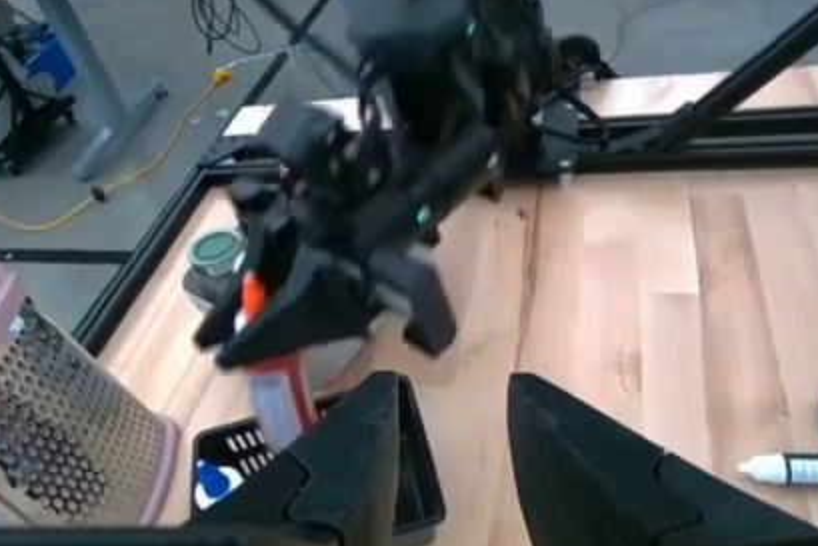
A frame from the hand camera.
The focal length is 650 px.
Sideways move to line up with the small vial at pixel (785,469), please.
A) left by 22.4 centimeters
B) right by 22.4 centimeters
B

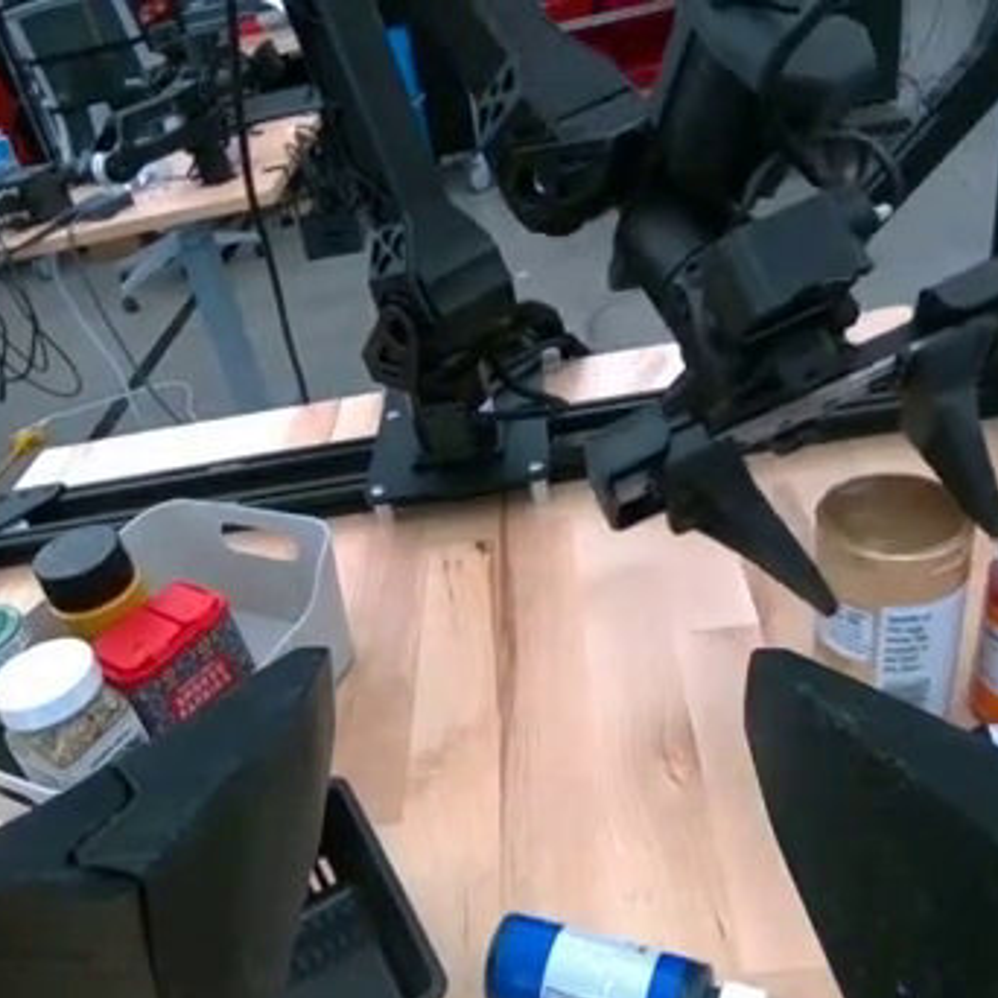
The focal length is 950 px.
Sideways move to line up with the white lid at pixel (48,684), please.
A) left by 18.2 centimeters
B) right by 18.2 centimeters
A

